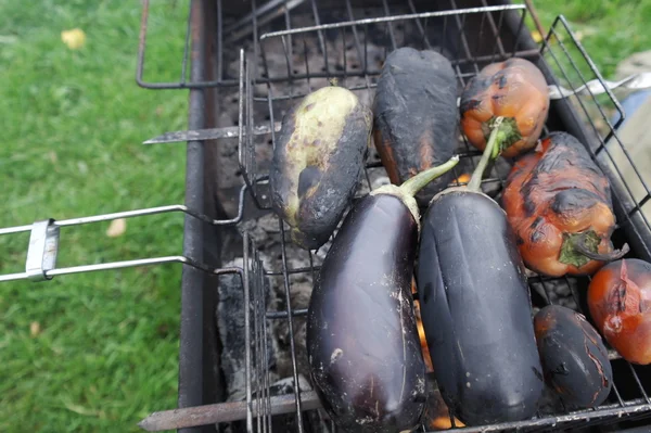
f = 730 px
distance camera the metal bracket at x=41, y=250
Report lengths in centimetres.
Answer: 47.5 cm or so.
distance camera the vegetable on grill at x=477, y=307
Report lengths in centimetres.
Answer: 45.9 cm or so.
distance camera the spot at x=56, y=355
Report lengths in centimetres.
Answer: 72.7 cm or so.
